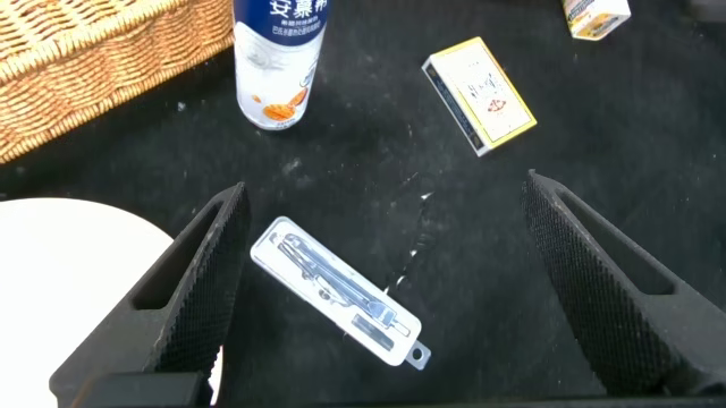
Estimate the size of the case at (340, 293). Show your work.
Real size ≈ 12.7 cm
Edges: (263, 233), (413, 350)
Size in the image = √((413 - 263)² + (350 - 233)²) = 190 px
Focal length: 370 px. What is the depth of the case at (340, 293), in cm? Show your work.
Depth = focal length · real size / size in the image = 370 · 12.7 / 190 = 24.7 cm
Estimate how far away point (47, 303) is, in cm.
20.6
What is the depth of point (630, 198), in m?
0.351
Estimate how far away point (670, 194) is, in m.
0.368
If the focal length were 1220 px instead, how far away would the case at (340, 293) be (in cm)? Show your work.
Depth = focal length · real size / size in the image = 1220 · 12.7 / 190 = 81.5 cm
